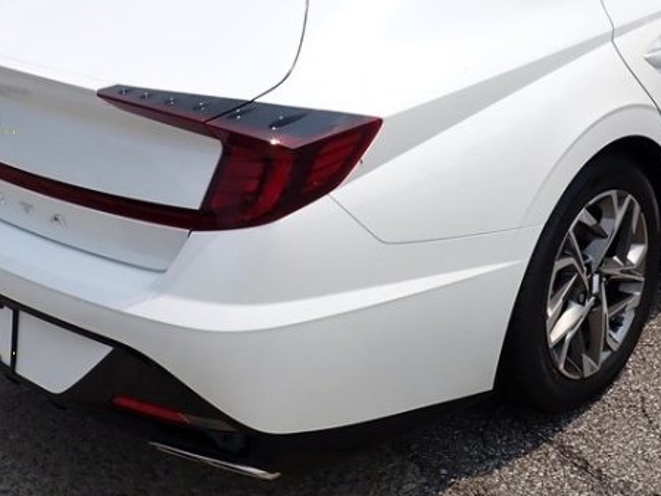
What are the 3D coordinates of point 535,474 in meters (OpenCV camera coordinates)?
(0.51, 0.56, 2.65)

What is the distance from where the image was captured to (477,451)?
2.76 metres

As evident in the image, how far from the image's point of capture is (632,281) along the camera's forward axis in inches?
113

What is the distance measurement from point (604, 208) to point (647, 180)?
0.20 meters

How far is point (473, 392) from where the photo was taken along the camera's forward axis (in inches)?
97.0

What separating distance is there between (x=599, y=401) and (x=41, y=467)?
1483 mm

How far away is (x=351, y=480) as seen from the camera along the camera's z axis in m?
2.70

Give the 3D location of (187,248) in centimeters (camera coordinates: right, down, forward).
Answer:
(-28, 0, 209)

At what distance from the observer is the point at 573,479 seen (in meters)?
2.62

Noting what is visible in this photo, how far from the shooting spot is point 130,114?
2104 mm

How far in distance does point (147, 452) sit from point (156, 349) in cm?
82

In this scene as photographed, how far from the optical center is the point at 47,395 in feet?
7.80

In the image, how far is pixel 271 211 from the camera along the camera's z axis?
203cm

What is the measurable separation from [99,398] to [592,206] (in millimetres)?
1279

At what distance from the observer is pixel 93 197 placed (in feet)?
7.23

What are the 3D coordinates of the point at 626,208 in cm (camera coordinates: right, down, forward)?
(79, -11, 278)

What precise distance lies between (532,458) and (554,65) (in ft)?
3.28

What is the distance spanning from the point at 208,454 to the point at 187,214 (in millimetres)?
516
